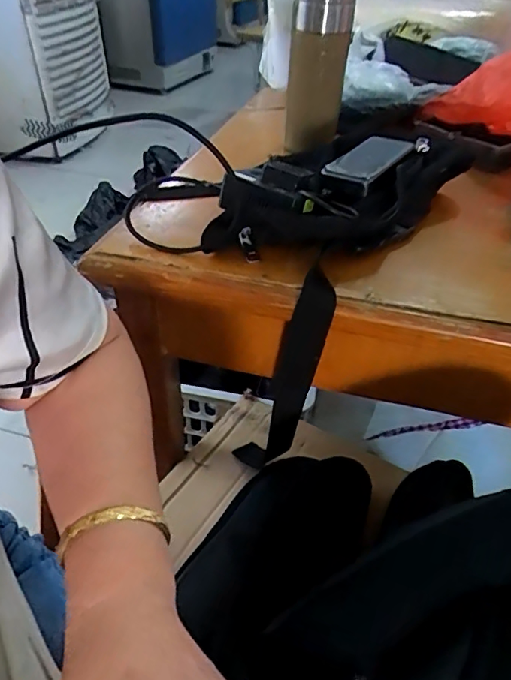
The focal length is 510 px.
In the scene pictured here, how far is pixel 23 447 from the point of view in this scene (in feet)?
3.079

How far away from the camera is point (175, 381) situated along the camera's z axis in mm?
612

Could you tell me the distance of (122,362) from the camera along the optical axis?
1.154 ft

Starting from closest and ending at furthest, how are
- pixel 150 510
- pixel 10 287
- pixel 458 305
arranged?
pixel 10 287, pixel 150 510, pixel 458 305

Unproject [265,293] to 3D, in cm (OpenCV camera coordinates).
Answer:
(0.8, -3.9, 42.2)

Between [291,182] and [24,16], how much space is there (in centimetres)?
185.4

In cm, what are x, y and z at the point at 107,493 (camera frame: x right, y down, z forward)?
(-8.2, 8.5, 28.2)

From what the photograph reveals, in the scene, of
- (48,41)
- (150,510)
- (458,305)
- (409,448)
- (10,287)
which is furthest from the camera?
(48,41)

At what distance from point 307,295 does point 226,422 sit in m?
0.315

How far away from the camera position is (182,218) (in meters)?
0.512

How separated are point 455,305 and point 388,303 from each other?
52 millimetres

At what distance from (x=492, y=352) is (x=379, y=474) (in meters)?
0.259

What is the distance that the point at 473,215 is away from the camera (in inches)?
21.17

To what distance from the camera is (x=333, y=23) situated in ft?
1.858

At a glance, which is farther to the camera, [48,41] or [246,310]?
[48,41]

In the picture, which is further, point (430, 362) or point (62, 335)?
point (430, 362)

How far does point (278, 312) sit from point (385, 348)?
94 mm

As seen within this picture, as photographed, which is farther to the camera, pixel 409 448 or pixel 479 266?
pixel 409 448

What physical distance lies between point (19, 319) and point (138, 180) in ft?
5.757

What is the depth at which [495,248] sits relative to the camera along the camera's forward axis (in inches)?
18.70

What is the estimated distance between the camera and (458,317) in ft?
1.300

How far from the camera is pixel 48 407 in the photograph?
0.324 metres

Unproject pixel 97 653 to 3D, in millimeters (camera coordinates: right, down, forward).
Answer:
(-69, 136, 221)
